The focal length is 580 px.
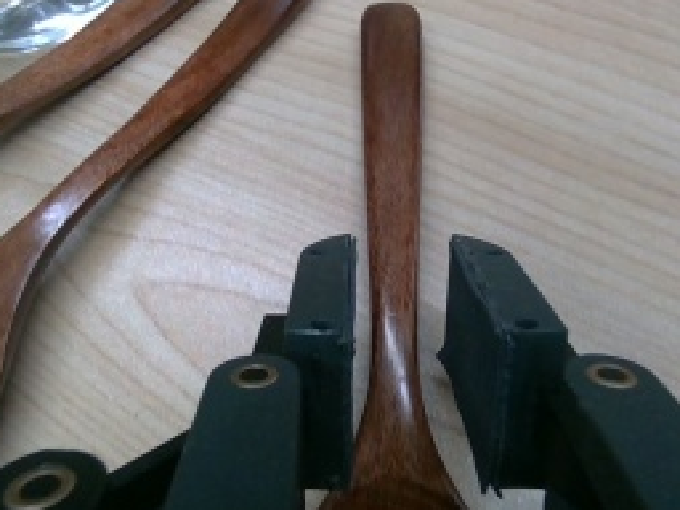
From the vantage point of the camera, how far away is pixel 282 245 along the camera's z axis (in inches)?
5.10

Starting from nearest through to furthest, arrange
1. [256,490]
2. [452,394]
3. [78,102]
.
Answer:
[256,490] < [452,394] < [78,102]

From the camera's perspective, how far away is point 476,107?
0.475 ft

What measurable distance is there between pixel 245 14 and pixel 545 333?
12.3 centimetres

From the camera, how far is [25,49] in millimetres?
156

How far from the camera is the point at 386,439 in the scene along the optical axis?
0.281 ft

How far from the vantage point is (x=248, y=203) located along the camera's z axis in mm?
135

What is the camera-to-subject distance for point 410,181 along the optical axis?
4.31 inches

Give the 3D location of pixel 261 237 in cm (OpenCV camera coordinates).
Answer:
(-1.8, -0.4, 13.0)

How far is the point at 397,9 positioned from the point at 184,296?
8.7cm

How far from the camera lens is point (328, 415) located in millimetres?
70

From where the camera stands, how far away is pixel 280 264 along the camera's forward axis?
0.418 feet

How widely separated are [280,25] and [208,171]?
4.8 centimetres

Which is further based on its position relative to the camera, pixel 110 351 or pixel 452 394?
pixel 110 351

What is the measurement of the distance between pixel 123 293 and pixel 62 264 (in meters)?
0.017

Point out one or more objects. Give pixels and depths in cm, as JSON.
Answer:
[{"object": "brown wooden spoon", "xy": [391, 128], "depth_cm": 11.9}]

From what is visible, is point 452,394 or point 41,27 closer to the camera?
point 452,394

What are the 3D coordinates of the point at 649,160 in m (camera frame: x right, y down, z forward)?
(0.074, -0.023, 0.136)
